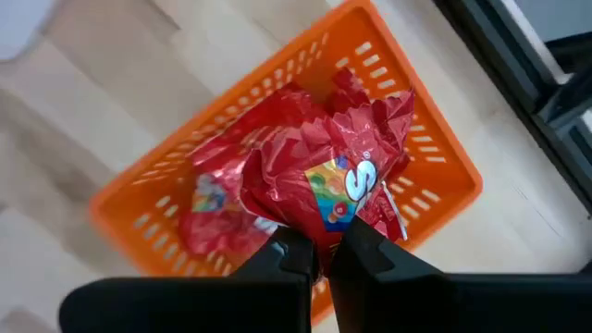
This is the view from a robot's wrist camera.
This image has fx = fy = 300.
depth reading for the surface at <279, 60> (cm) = 12.8
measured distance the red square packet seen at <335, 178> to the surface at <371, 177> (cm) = 1.2
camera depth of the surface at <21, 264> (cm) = 18.2
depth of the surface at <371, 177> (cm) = 8.7
